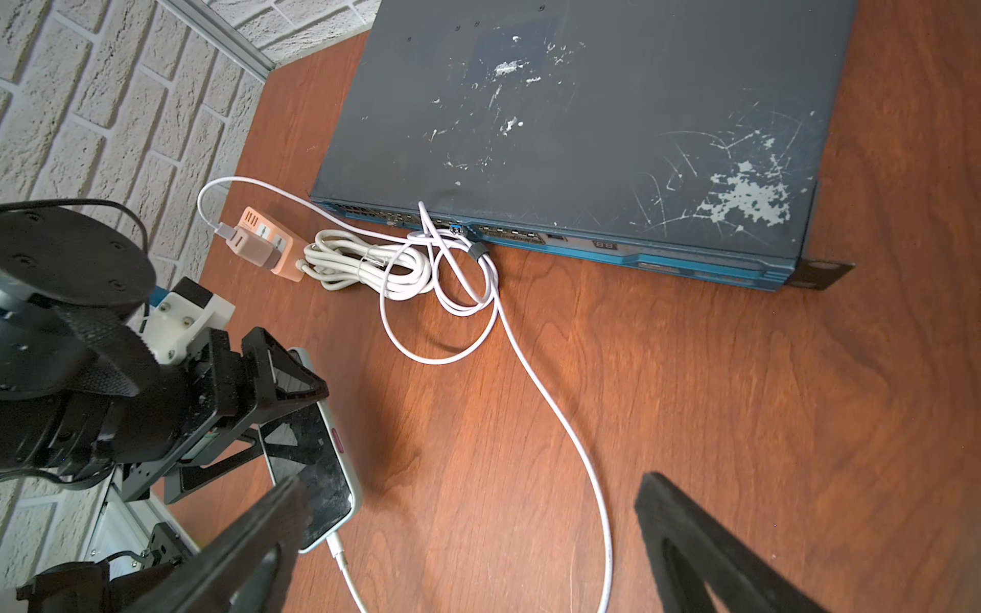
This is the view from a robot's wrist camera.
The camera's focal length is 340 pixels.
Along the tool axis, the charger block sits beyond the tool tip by 319 mm.
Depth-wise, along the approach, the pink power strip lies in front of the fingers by 347 mm.
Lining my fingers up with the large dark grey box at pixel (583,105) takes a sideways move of 79 mm right.
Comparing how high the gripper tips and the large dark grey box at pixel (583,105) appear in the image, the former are lower.
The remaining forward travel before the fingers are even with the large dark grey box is 228 mm.
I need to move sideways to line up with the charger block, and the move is 267 mm left.
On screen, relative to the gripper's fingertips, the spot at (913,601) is lower.
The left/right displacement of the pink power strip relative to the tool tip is 249 mm left.
